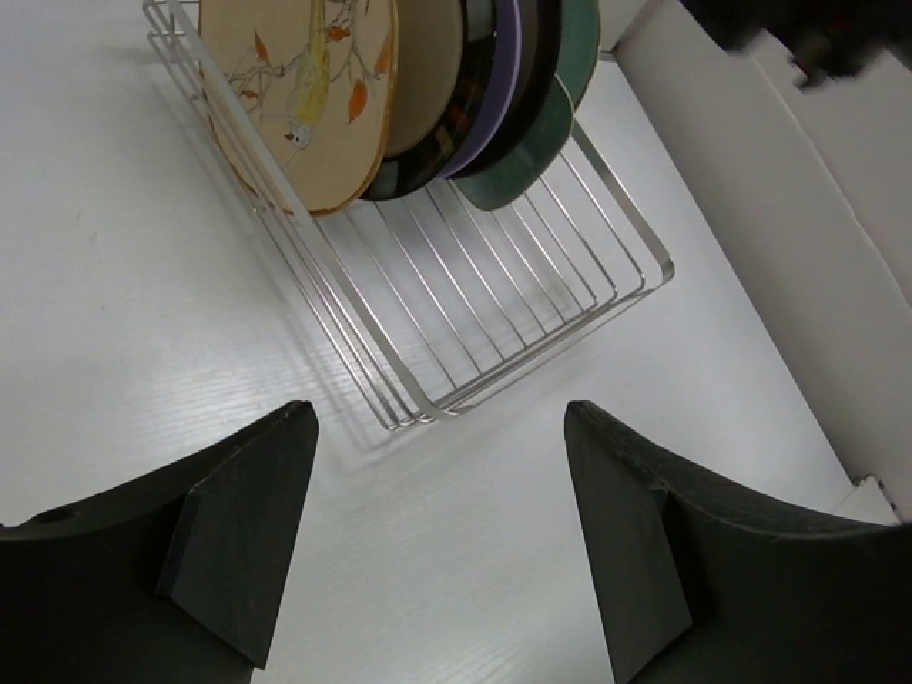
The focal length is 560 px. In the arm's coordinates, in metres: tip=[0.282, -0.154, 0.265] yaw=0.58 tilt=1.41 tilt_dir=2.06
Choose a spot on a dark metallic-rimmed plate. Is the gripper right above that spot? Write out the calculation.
Dark metallic-rimmed plate: at (409, 170)
Where the gripper would land: (260, 547)
Error right in the picture: about 0.048 m
Error up in the picture: about 0.253 m
Picture right, in the arm's axes = (cos(yaw), sin(yaw)) = (cos(0.58), sin(0.58)) = (0.836, 0.548)
Picture up, in the arm's axes = (-sin(yaw), cos(yaw)) = (-0.548, 0.836)
Move = error right * picture right + error up * picture up = 0.048 * (0.836, 0.548) + 0.253 * (-0.548, 0.836) = (-0.099, 0.238) m
Target = tip + move = (0.282, -0.154) + (-0.099, 0.238) = (0.183, 0.084) m
Distance to move = sqrt((-0.099)^2 + 0.238^2) = 0.258 m
Lined up (within 0.02 m)? 0.258 >= 0.02, so no
